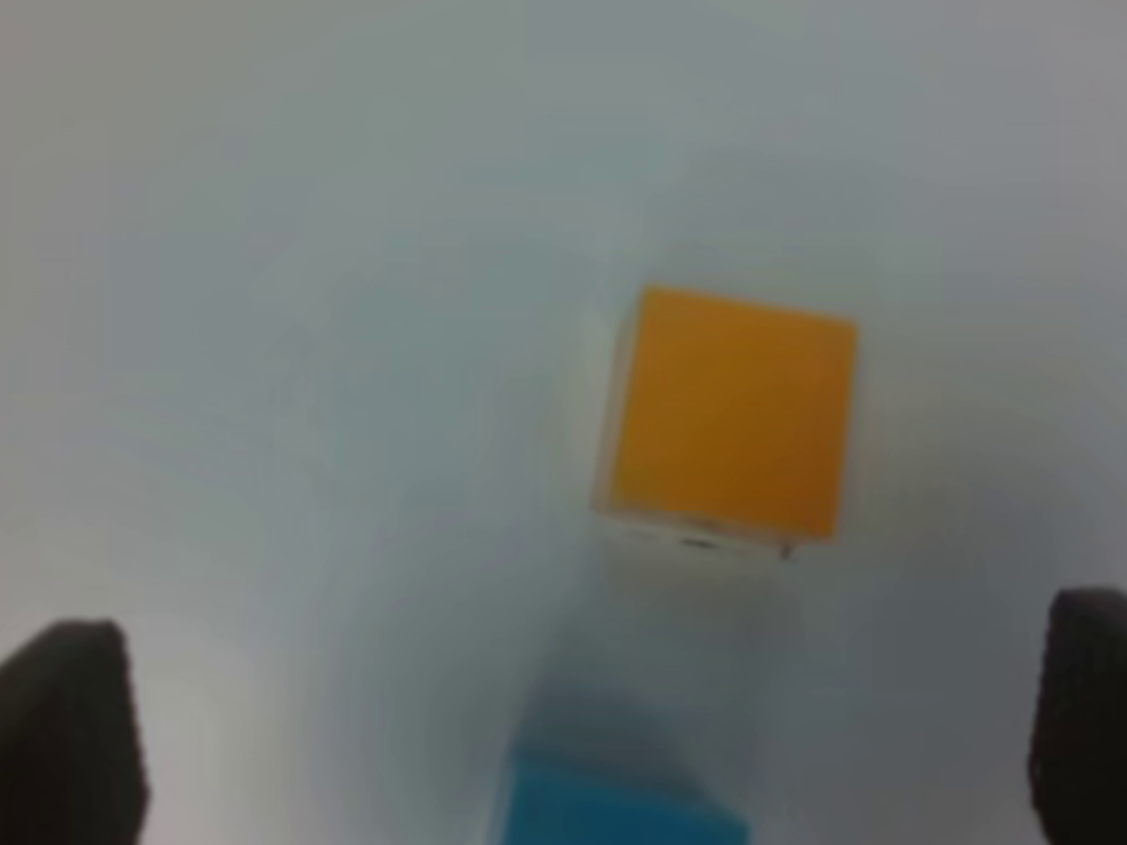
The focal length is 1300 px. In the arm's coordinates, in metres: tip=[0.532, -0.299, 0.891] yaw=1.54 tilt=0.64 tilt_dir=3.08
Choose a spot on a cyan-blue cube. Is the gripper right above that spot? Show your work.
Cyan-blue cube: pixel (615, 820)
Where the gripper would land: (530, 677)
Offset right in the image ≈ 0.013 m
Offset up in the image ≈ -0.024 m
Image right, in the arm's axes = (cos(yaw), sin(yaw)) = (cos(1.54), sin(1.54)) = (0.031, 1.000)
Image up, in the arm's axes = (-sin(yaw), cos(yaw)) = (-1.000, 0.031)
Move = offset right * image right + offset up * image up = 0.013 * (0.031, 1.000) + (-0.024) * (-1.000, 0.031) = (0.024, 0.012) m
Goal = tip + move = (0.532, -0.299) + (0.024, 0.012) = (0.556, -0.287) m
Length of the move = sqrt(0.024^2 + 0.012^2) = 0.027 m
Lined up (within 0.02 m)? 0.027 >= 0.02, so no
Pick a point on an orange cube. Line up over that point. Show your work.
Orange cube: pixel (735, 413)
Where the gripper would land: (530, 677)
Offset right in the image ≈ 0.036 m
Offset up in the image ≈ 0.044 m
Image right, in the arm's axes = (cos(yaw), sin(yaw)) = (cos(1.54), sin(1.54)) = (0.031, 1.000)
Image up, in the arm's axes = (-sin(yaw), cos(yaw)) = (-1.000, 0.031)
Move = offset right * image right + offset up * image up = 0.036 * (0.031, 1.000) + 0.044 * (-1.000, 0.031) = (-0.043, 0.037) m
Goal = tip + move = (0.532, -0.299) + (-0.043, 0.037) = (0.489, -0.262) m
Length of the move = sqrt((-0.043)^2 + 0.037^2) = 0.057 m
Lined up before the move (within 0.02 m)? 0.057 >= 0.02, so no
